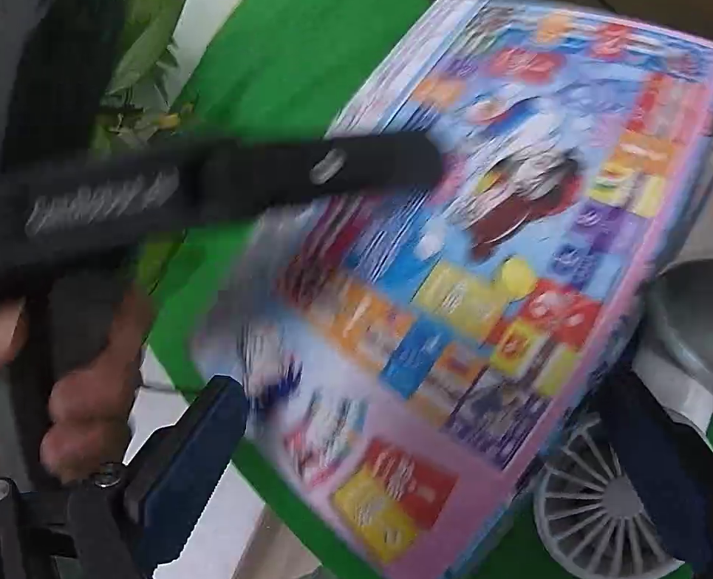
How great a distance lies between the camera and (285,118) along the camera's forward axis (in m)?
0.393

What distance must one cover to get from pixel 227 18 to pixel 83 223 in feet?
2.605

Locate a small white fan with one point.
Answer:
(604, 509)

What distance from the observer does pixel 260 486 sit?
264mm

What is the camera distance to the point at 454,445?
4.28 inches

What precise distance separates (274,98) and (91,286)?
0.357 meters

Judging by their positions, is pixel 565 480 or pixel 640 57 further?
pixel 565 480

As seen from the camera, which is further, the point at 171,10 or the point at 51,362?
the point at 171,10

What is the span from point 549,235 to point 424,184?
0.041m

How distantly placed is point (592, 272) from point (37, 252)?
0.135m

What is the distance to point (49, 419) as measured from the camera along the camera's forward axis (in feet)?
0.402

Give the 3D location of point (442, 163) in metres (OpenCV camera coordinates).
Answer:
(0.026, -0.038, 0.134)

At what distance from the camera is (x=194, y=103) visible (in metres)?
0.603

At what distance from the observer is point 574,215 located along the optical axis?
106mm

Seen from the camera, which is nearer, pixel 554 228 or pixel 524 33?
pixel 554 228

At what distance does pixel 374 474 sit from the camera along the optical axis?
0.120m

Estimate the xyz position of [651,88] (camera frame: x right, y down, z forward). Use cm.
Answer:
(8.2, -5.6, 10.1)

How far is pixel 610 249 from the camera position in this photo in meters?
0.098
